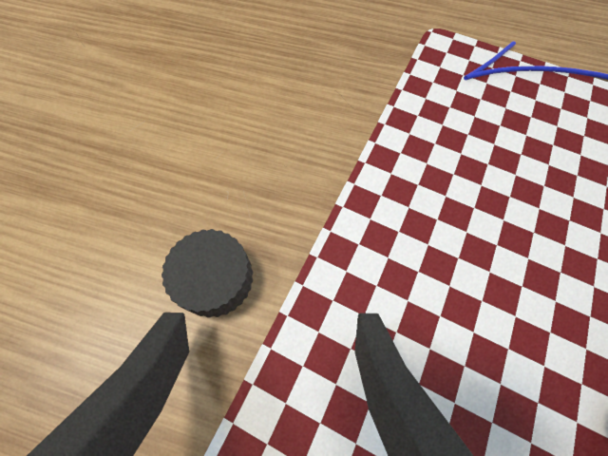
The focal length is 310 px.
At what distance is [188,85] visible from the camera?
0.698 ft

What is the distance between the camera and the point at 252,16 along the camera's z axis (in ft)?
0.796

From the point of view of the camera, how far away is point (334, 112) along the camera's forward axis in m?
0.206

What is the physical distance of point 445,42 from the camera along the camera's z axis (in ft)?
0.769

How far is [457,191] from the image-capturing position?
0.601 feet

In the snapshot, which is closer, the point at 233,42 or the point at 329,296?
the point at 329,296

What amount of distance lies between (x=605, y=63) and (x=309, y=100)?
22.0 cm

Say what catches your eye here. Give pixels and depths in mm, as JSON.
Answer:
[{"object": "cap", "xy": [207, 274], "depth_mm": 142}]

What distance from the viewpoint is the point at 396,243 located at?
16.9 cm

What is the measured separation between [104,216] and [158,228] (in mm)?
32

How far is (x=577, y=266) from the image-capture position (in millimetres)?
166

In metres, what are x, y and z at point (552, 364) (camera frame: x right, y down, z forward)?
(0.116, 0.064, 0.147)

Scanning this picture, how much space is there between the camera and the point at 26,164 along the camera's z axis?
185 millimetres

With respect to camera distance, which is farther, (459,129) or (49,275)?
(459,129)

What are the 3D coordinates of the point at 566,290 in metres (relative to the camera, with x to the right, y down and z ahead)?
(0.135, 0.032, 0.161)

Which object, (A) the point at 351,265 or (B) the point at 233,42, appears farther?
(B) the point at 233,42

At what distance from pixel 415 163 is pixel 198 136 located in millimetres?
135

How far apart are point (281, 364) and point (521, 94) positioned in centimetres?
23.2
